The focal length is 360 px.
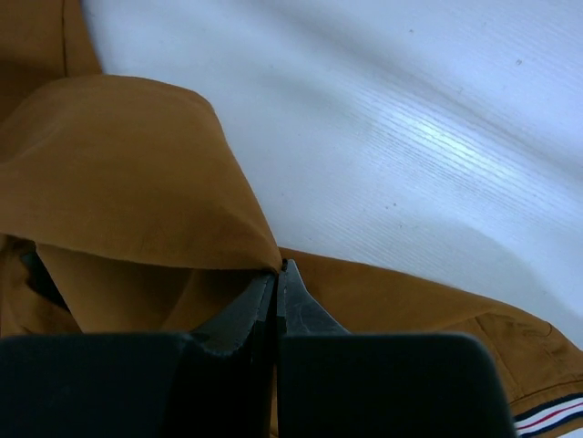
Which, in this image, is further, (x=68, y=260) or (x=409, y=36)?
(x=409, y=36)

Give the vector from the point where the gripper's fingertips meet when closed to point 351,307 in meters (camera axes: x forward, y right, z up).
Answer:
(0.141, 0.052, -0.049)

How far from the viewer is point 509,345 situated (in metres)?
0.274

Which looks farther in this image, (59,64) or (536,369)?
(59,64)

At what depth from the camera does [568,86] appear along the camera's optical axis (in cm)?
27.5

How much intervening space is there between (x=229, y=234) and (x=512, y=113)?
9.94 inches

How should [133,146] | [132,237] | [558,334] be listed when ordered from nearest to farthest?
[132,237], [133,146], [558,334]

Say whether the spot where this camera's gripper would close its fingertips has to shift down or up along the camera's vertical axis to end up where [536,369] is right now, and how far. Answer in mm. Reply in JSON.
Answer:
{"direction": "down", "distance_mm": 92}

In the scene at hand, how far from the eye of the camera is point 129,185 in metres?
0.175

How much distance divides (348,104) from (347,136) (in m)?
0.026

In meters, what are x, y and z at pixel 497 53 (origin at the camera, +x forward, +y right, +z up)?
(0.280, 0.161, 0.132)

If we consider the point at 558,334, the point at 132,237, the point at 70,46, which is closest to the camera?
the point at 132,237

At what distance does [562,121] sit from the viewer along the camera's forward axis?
27.8cm

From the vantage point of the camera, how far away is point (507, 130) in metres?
0.284

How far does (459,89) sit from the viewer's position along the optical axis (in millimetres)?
286

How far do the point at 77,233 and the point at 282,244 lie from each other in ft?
0.594

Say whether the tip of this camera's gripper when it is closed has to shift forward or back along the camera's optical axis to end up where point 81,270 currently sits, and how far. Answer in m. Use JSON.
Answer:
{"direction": "forward", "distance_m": 0.028}

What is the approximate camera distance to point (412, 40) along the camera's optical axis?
287 millimetres

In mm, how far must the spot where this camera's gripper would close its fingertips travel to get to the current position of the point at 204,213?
48

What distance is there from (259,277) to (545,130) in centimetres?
27.9

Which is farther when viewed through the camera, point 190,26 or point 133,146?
point 190,26

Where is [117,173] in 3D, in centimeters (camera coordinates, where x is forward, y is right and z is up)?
(17.8, -8.8, 2.4)

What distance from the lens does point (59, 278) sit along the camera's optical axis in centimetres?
17.6

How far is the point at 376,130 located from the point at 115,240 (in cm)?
21.9

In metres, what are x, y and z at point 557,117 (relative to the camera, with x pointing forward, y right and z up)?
(0.278, 0.206, 0.081)

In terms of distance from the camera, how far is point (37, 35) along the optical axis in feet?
1.018

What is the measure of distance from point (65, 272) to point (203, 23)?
9.37 inches
